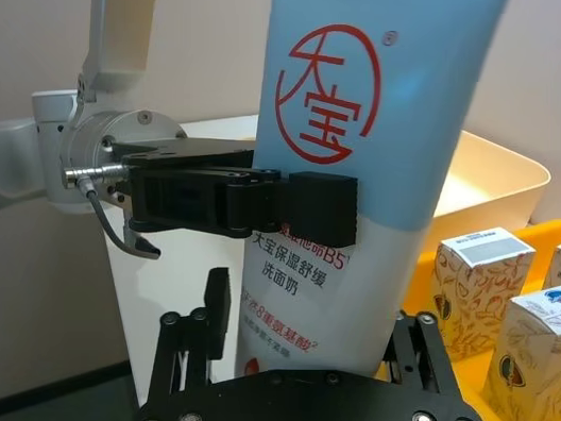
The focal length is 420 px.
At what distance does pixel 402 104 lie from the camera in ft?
0.308

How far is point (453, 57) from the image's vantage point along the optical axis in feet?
0.293

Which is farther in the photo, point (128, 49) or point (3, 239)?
point (3, 239)

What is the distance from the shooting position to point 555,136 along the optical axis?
489 mm

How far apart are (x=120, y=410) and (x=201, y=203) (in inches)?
41.93

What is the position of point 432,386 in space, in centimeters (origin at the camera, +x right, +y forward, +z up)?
(4.8, 13.3, -5.5)

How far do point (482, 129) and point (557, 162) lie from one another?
11.0 cm

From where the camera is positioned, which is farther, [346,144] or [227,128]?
[227,128]

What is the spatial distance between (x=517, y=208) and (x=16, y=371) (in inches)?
41.73

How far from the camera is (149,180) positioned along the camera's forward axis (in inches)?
5.34

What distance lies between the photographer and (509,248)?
31.0 centimetres

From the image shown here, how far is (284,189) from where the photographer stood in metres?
0.118

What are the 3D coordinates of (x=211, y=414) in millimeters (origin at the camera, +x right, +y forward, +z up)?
(-18, 111, -54)

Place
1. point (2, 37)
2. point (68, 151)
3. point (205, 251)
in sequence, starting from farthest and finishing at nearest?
point (2, 37)
point (205, 251)
point (68, 151)

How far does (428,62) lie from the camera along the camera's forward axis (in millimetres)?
90

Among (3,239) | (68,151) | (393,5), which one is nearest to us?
(393,5)

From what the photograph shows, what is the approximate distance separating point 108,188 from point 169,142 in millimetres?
39

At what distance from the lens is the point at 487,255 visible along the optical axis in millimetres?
302

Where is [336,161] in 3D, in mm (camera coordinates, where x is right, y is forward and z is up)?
(14, 109, 13)

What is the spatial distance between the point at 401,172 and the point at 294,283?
4.5cm

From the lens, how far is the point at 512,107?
53.0cm

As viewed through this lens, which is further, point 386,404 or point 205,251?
point 205,251
